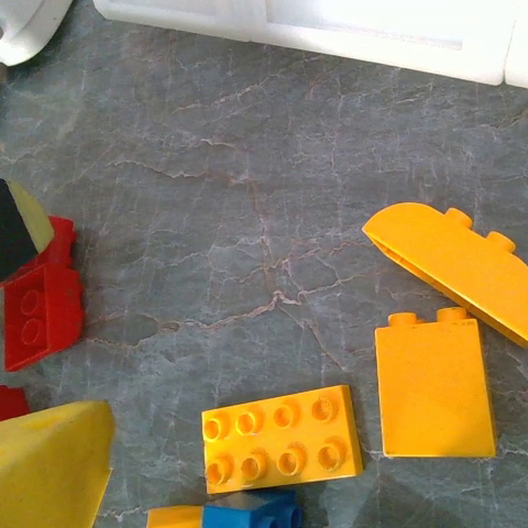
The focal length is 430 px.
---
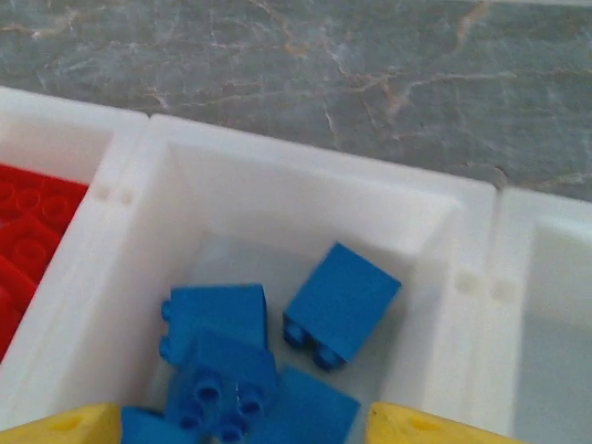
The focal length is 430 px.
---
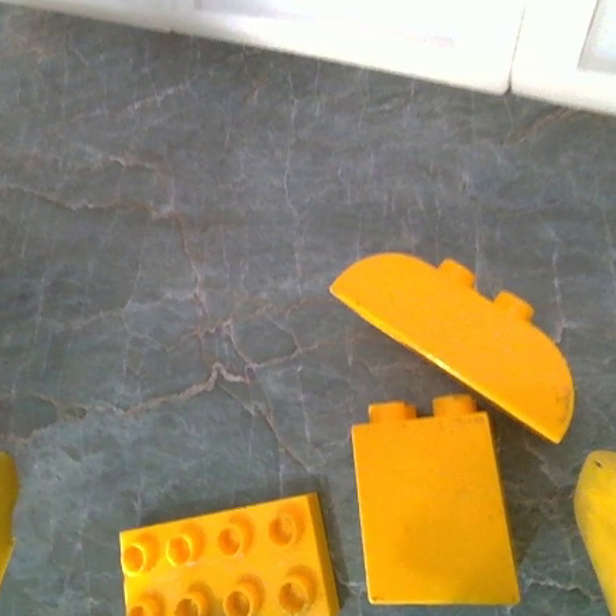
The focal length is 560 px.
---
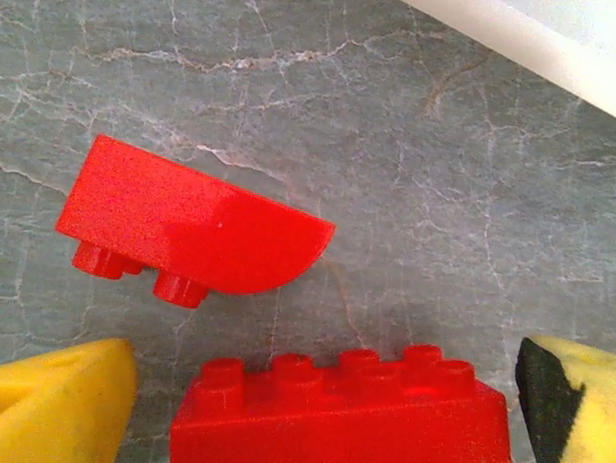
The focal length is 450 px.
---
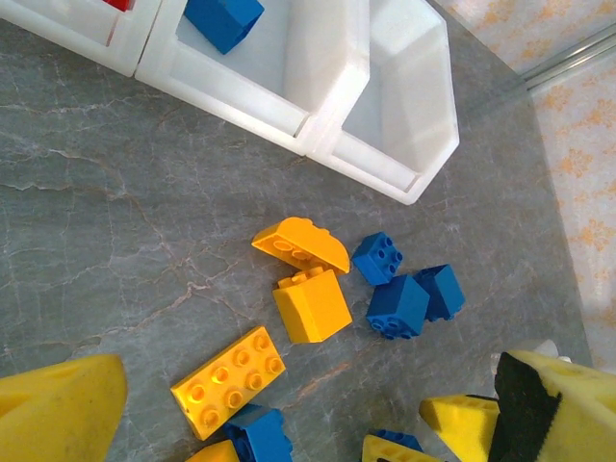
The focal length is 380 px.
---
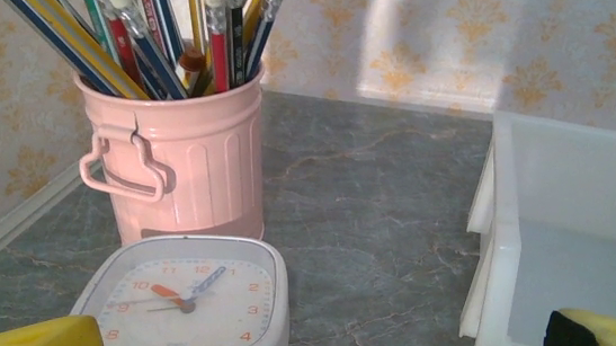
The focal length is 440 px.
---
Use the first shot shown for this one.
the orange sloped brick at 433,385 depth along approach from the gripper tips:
29 millimeters
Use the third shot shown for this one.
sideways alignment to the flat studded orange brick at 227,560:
Left 20 millimeters
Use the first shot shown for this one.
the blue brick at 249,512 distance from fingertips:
70 millimeters
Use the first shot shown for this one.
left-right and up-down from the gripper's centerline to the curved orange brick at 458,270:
Right 39 millimeters, up 12 millimeters
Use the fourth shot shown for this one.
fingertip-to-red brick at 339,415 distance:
16 millimeters
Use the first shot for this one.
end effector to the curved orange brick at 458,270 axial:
50 millimeters
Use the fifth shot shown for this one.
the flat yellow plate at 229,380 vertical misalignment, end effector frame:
Down 97 millimeters
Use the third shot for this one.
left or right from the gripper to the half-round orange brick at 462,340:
Right
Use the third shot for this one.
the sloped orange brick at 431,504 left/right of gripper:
Right
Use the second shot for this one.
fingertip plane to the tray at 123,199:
73 millimeters
